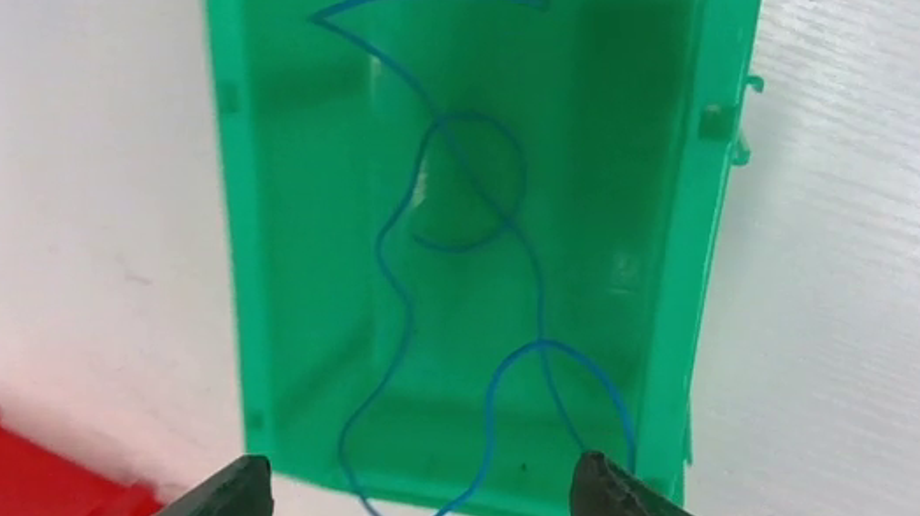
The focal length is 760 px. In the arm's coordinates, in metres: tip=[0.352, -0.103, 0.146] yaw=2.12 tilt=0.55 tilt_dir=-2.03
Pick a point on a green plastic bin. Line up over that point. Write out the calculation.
Green plastic bin: pixel (604, 71)
Where the gripper would land: (529, 272)
Error right in the image: about 0.020 m
Error up in the image: about 0.065 m
Image right, in the arm's axes = (cos(yaw), sin(yaw)) = (cos(2.12), sin(2.12)) = (-0.522, 0.853)
Image up, in the arm's axes = (-sin(yaw), cos(yaw)) = (-0.853, -0.522)
Move = error right * image right + error up * image up = 0.020 * (-0.522, 0.853) + 0.065 * (-0.853, -0.522) = (-0.066, -0.017) m
Target = tip + move = (0.352, -0.103) + (-0.066, -0.017) = (0.286, -0.120) m
Distance to move = sqrt((-0.066)^2 + (-0.017)^2) = 0.068 m
Lined up to begin with (within 0.02 m)? 0.068 >= 0.02, so no
